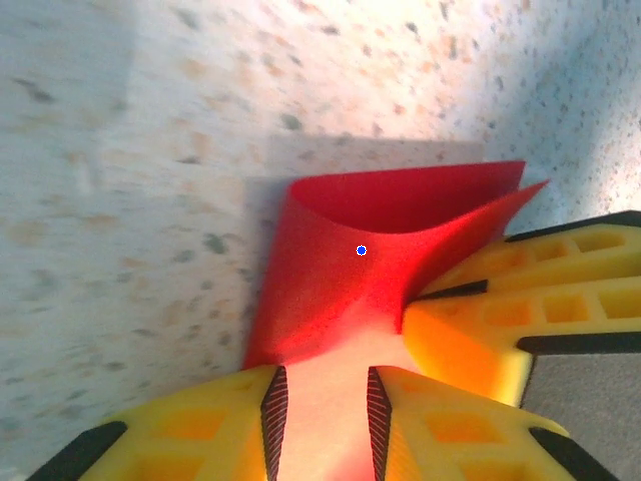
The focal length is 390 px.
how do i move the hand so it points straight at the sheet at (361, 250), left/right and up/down That's 0.8 cm right and 3.2 cm up.
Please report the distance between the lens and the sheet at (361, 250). That's 8.6 cm.
